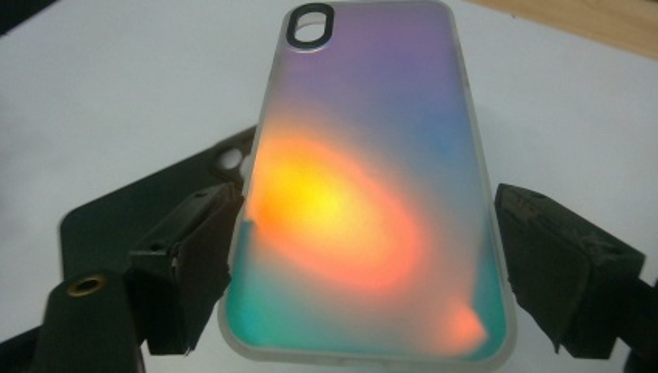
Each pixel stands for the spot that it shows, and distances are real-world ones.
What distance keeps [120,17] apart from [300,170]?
1.103 feet

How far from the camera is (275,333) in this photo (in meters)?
0.083

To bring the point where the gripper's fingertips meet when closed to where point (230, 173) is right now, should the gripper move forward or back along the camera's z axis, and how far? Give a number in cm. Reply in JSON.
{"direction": "forward", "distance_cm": 9.8}

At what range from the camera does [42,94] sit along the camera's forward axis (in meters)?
0.283

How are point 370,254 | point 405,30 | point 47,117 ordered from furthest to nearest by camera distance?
point 47,117, point 405,30, point 370,254

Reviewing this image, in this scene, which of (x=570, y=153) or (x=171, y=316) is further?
(x=570, y=153)

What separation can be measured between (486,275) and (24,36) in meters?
0.445

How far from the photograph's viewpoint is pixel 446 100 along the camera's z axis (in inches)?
4.17

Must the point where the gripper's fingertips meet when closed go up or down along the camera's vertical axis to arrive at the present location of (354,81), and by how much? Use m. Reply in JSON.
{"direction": "up", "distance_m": 0.041}

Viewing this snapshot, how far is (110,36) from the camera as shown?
1.019 ft

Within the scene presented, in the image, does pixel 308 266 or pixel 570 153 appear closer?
pixel 308 266

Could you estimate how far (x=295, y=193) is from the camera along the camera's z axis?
9.4cm

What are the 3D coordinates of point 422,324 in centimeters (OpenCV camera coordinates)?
(2.2, 3.2, 7.8)

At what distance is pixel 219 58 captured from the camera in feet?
0.915

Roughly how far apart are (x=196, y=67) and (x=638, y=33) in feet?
1.167

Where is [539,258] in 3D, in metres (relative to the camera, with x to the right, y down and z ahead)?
(0.044, 0.015, 0.070)

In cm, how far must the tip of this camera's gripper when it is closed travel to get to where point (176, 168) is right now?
15.1

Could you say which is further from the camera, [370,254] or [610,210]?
[610,210]

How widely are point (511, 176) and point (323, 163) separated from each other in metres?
0.150

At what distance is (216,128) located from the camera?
243 millimetres

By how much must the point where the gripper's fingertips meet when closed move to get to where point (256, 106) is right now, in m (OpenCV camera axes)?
(-0.062, -0.065, 0.136)

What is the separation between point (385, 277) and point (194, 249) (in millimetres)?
45

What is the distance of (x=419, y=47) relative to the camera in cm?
12.2

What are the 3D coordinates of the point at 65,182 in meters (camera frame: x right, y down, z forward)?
(-0.185, -0.002, 0.236)

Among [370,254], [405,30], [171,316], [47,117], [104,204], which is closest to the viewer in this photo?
[171,316]

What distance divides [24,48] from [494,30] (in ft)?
1.375

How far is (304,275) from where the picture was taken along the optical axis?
0.086 meters
